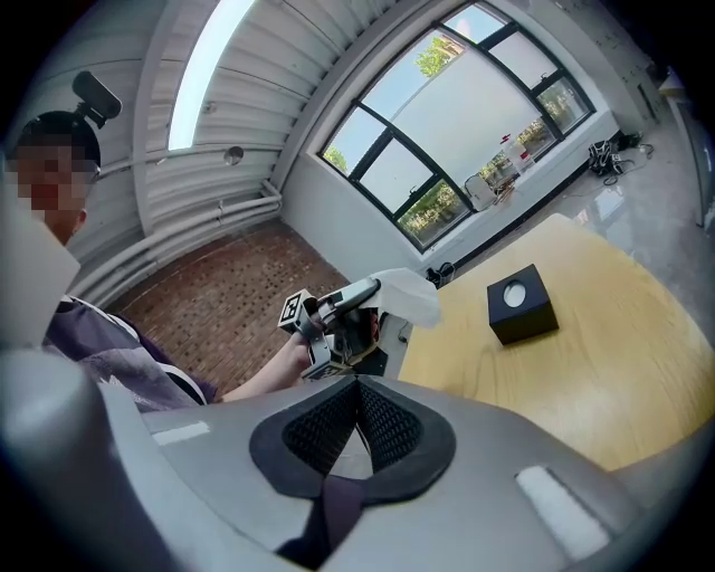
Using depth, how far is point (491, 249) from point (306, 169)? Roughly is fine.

The distance from point (491, 249) to point (306, 169) is 9 ft.

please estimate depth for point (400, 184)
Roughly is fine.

From the look of it, point (400, 184) is 7 ft from the camera.

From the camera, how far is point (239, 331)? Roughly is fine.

From the viewpoint of this photo, point (239, 331) is 5 ft away.

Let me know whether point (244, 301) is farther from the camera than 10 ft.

No

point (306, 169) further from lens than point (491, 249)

Yes

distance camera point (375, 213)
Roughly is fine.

Looking through the camera, point (375, 213) is about 7 ft away.

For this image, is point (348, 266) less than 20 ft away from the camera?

Yes

